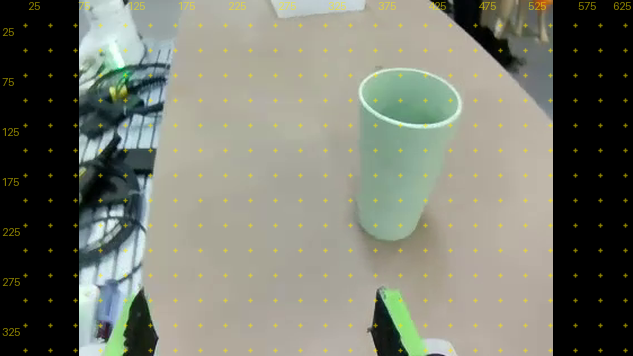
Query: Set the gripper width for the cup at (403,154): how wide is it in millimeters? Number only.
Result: 74
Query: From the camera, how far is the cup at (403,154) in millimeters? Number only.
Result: 317
